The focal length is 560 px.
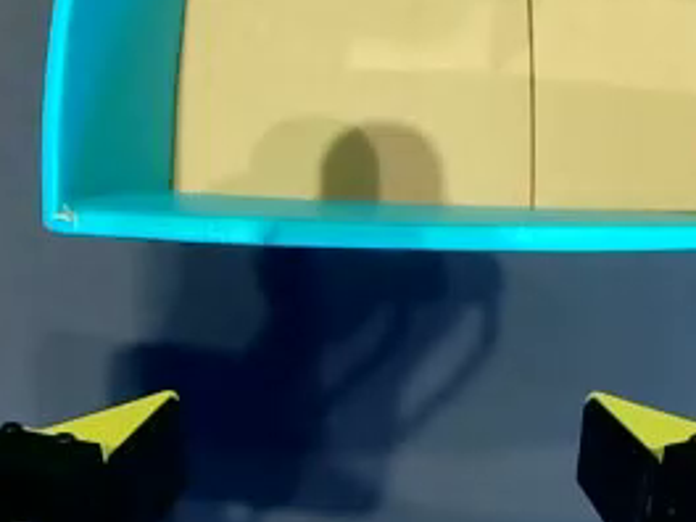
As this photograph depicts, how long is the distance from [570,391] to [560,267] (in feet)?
0.27

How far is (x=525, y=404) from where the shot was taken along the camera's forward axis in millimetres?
337

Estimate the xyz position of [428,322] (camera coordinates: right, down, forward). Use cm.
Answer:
(4.8, 3.7, 33.0)

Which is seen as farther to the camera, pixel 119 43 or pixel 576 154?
pixel 576 154

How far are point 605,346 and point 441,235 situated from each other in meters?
0.21

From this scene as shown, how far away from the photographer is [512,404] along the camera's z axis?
337 millimetres

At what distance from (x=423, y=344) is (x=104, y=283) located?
0.660ft

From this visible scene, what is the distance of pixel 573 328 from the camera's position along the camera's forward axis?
330mm

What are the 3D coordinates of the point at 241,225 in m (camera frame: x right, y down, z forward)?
(-0.035, -0.011, 0.183)

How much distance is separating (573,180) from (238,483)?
0.29 meters

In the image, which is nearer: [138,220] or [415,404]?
[138,220]

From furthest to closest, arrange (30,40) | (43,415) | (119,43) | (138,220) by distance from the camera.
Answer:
(43,415)
(30,40)
(119,43)
(138,220)

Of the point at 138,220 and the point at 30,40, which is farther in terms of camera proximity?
the point at 30,40

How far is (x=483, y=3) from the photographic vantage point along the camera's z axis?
303mm

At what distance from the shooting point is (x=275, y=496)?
0.35 meters

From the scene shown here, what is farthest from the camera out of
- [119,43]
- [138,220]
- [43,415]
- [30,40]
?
[43,415]

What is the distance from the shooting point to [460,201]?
31.8 cm

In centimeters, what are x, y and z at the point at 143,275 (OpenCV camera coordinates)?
(-12.6, 1.1, 32.9)

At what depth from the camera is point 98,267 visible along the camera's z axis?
0.33m

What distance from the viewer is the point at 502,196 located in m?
0.32

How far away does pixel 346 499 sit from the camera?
34.6cm

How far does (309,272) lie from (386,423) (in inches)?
4.15

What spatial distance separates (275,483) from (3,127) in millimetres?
296
